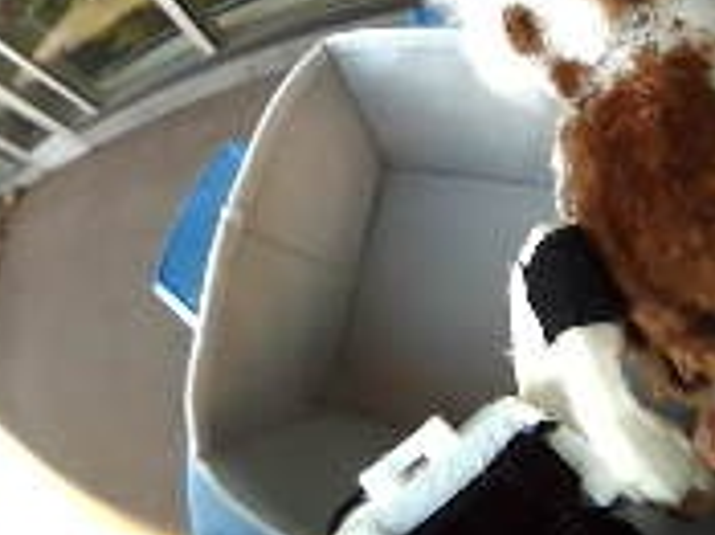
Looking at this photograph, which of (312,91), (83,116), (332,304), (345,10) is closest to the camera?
(312,91)

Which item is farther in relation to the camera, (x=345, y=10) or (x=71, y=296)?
(x=71, y=296)

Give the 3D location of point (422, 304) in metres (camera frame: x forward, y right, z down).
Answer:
(0.241, 0.051, 0.029)

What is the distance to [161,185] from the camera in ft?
4.701

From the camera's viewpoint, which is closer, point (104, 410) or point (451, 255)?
point (451, 255)

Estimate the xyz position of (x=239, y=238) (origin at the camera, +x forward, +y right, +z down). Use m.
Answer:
(0.139, -0.056, -0.013)

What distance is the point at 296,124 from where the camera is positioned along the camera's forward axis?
0.151 m

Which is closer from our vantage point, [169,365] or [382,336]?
[382,336]

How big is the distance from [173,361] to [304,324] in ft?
4.252

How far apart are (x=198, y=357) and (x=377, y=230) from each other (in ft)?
0.577

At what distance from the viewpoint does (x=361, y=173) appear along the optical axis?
0.729 ft

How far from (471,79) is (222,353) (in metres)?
0.186

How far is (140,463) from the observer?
1.127 m

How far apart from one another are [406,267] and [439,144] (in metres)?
0.098

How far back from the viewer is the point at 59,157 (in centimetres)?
181.0

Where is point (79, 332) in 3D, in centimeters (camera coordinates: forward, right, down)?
(139.2, -160.5, 45.0)

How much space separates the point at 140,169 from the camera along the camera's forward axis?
5.007 feet

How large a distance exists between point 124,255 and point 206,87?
40.93 inches

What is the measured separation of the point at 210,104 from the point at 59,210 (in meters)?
1.656

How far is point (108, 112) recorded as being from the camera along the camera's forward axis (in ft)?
4.708

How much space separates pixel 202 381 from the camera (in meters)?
0.126

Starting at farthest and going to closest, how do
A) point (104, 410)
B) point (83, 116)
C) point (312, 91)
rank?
point (83, 116)
point (104, 410)
point (312, 91)

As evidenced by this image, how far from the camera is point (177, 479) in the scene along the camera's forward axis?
107.2cm
